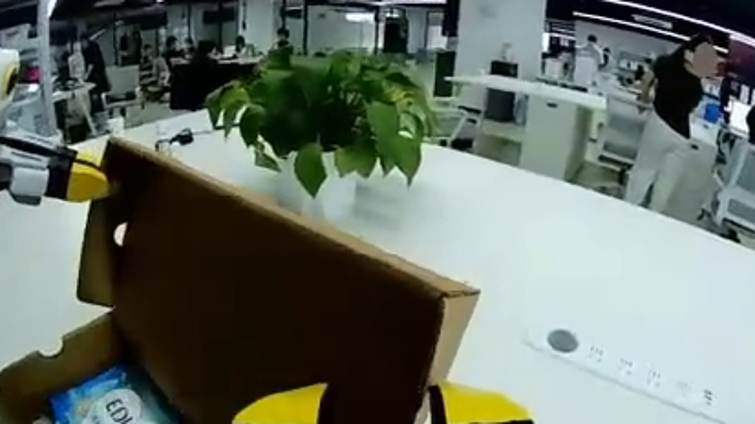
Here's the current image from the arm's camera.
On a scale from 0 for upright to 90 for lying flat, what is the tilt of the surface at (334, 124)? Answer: About 6 degrees
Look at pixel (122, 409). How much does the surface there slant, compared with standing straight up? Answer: About 82 degrees
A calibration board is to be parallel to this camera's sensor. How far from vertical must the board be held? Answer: About 26 degrees
